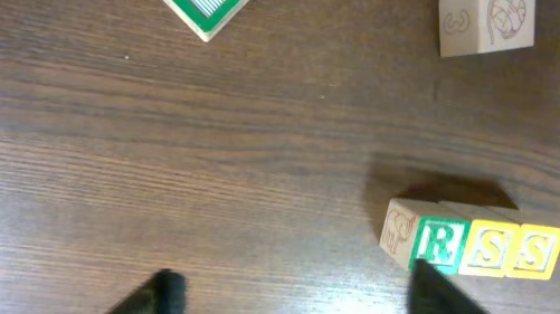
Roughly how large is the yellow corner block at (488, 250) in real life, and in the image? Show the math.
Physical size ~ 3.0 cm
Endpoints: (486, 275), (492, 221)
Size in the image = sqrt((492 - 486)**2 + (275 - 221)**2) = 54 px
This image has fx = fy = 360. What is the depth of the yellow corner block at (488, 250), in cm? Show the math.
Depth = focal length * physical size / size in the image = 360 * 3.0 / 54 = 20.0 cm
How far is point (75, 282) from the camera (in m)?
0.180
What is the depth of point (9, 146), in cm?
16.3
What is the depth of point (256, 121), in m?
0.182
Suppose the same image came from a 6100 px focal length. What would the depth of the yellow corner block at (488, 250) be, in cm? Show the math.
Depth = focal length * physical size / size in the image = 6100 * 3.0 / 54 = 338.9 cm
